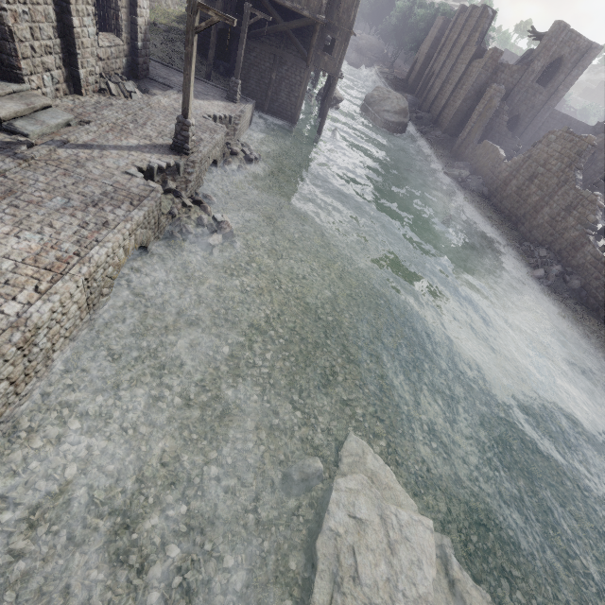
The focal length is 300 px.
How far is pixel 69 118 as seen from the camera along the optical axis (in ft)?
36.4

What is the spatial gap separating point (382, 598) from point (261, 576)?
2.50m

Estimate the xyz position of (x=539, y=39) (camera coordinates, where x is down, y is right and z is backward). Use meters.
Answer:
(-30.90, 27.79, -35.50)

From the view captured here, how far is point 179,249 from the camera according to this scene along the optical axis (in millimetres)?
11000

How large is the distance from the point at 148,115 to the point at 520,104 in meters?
43.2

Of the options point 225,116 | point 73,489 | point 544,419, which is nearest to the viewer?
point 73,489

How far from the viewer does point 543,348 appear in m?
15.4

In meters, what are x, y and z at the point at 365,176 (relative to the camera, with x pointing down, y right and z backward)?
(-10.47, 5.21, -25.09)

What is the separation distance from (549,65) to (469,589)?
49508mm

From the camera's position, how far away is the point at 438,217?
2417cm

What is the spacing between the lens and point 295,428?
325 inches

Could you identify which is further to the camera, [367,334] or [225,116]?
[225,116]

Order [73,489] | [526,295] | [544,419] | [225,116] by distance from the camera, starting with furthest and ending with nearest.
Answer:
[526,295], [225,116], [544,419], [73,489]

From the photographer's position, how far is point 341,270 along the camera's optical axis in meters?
14.4

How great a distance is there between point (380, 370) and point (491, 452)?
444cm

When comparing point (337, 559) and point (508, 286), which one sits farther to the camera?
point (508, 286)

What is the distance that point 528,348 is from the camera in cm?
1517

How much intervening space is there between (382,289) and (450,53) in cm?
4998

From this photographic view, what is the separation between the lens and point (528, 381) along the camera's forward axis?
13469 mm

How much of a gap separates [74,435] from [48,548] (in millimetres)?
1864

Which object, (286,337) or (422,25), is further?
(422,25)

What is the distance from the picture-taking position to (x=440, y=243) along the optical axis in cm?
2089

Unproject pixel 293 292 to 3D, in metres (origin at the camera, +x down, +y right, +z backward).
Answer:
(-0.39, -0.36, -12.02)
